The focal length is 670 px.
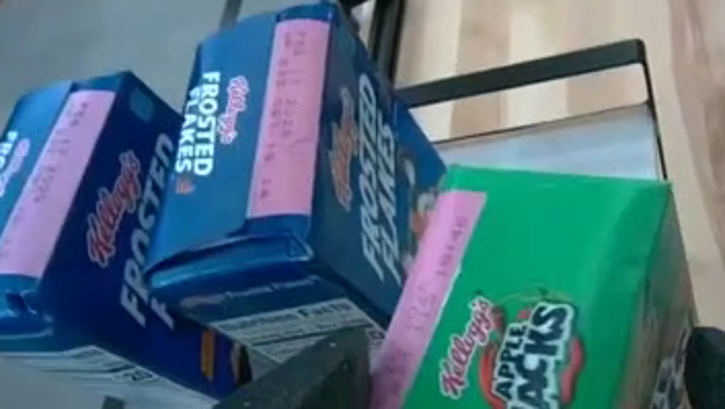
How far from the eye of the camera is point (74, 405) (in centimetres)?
174.1

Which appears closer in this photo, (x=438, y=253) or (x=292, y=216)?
(x=438, y=253)

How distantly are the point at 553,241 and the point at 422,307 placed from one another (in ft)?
0.079

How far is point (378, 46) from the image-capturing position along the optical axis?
0.556 m

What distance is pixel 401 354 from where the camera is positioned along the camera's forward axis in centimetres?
10.6

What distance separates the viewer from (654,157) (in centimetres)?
23.7

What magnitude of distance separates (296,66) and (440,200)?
0.180ft

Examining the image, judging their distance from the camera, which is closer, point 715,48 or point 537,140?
point 537,140

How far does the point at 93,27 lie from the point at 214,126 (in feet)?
9.246

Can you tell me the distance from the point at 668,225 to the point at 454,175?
3.8cm

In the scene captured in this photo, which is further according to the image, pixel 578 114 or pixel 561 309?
pixel 578 114

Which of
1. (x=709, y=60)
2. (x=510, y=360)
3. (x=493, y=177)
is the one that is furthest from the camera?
(x=709, y=60)

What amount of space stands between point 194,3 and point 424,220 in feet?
8.187

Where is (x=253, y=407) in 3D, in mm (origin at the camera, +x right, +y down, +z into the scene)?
(-12, 23, 77)

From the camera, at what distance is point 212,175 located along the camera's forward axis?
0.146 m

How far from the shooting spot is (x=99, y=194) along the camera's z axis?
0.180m

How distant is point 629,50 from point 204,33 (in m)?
2.287

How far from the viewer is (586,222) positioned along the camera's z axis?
103mm

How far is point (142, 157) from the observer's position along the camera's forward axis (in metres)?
0.194

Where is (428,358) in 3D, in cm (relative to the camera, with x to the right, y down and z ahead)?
(1.0, 2.4, 10.3)

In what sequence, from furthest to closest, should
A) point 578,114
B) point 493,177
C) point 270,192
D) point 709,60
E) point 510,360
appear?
point 709,60 → point 578,114 → point 270,192 → point 493,177 → point 510,360

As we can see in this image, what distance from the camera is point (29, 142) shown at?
18.6cm

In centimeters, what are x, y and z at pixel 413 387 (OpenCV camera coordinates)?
(0.8, 2.8, 10.1)
